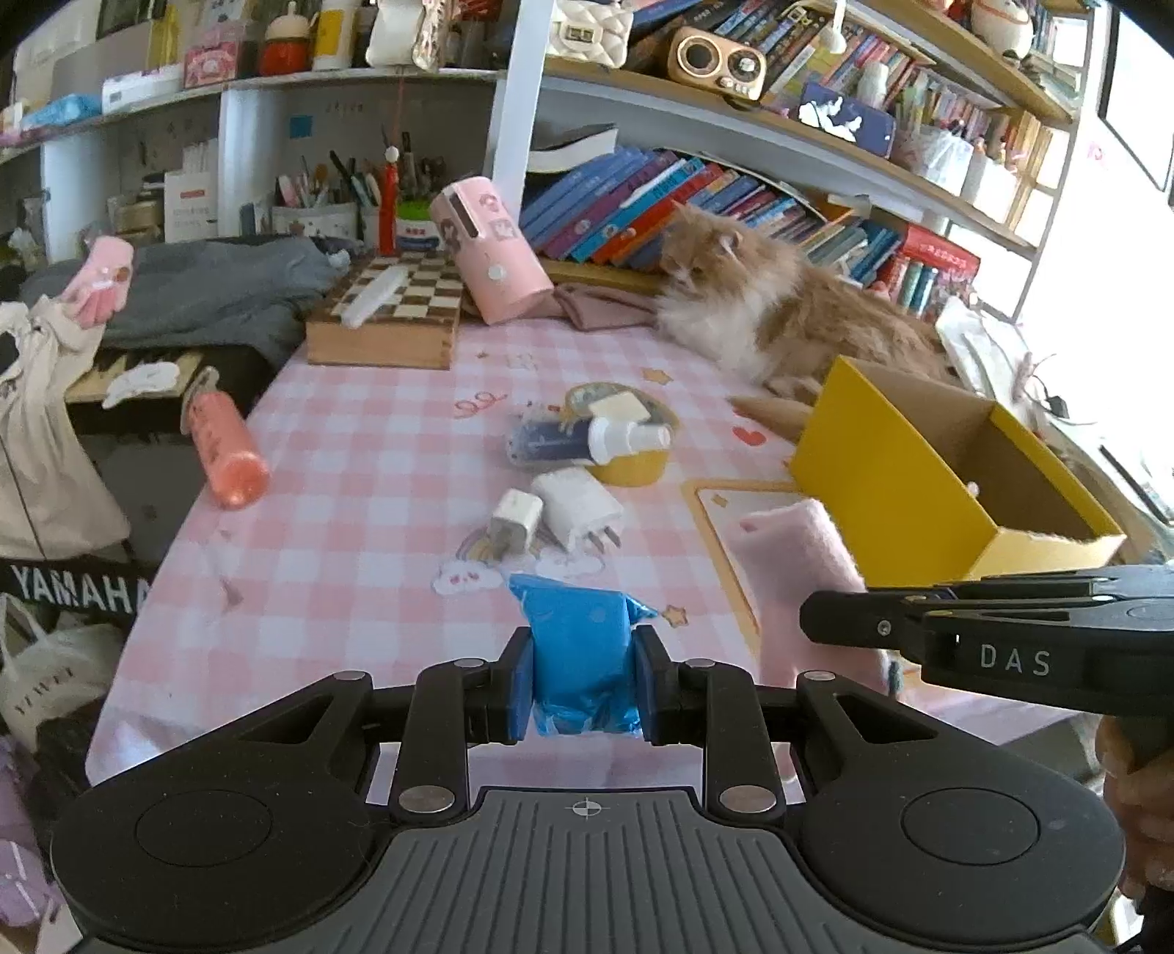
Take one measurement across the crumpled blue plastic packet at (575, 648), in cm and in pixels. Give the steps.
Physical span ~ 3.8 cm
Endpoints: (566, 735), (583, 587)
Span in pixels = sqrt((583 - 566)**2 + (735 - 587)**2) = 149 px
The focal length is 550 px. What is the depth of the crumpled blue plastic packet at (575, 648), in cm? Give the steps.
Depth = focal length * physical span / span in pixels = 550 * 3.8 / 149 = 14.0 cm
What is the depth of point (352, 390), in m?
0.444
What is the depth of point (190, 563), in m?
0.269
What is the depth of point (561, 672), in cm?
12.8
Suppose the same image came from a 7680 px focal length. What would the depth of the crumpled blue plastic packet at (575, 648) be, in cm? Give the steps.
Depth = focal length * physical span / span in pixels = 7680 * 3.8 / 149 = 195.9 cm
